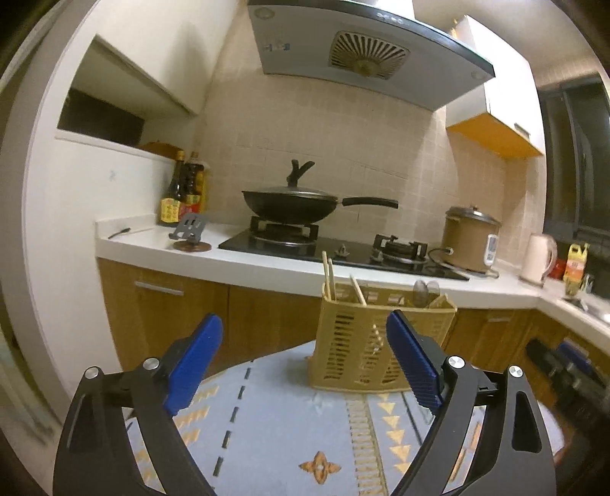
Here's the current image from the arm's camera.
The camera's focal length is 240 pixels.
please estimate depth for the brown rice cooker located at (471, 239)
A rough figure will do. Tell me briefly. Around 74 cm.
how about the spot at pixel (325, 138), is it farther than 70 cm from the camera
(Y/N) Y.
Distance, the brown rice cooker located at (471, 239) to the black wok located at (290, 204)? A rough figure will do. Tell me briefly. 70 cm
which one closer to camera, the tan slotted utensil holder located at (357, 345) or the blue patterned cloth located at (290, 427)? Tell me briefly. The blue patterned cloth sits closer.
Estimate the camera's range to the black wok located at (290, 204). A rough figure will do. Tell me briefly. 64 cm from the camera.
